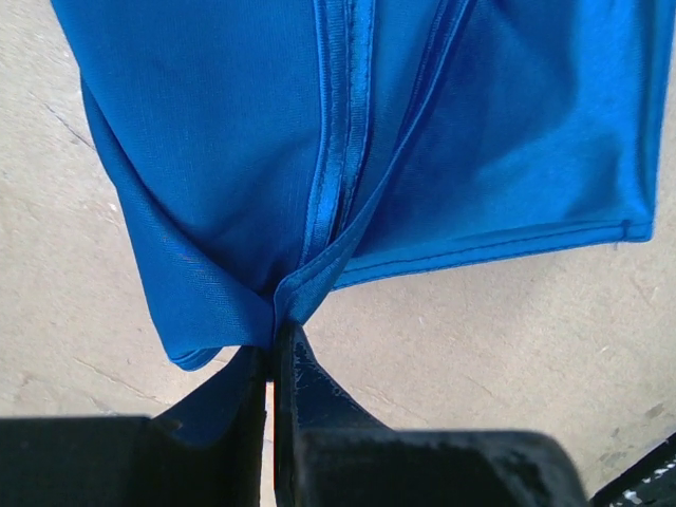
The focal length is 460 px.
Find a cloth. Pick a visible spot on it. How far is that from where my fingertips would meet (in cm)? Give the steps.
Where the fingertips would meet: at (279, 334), depth ≈ 14.8 cm
Cloth: at (348, 142), depth ≈ 12.5 cm
Forward = object depth - fingertip depth = 12.5 - 14.8 = -2.3 cm
Right of the fingertips ≈ 2.0 cm
Down from the fingertips ≈ -5.7 cm
Straight-line distance = √(forward² + right² + down²) = √((-2.3)² + 2.0² + (-5.7)²) = 6.5 cm
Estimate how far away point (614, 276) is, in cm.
16.5
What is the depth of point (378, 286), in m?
0.173
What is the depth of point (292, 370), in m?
0.106
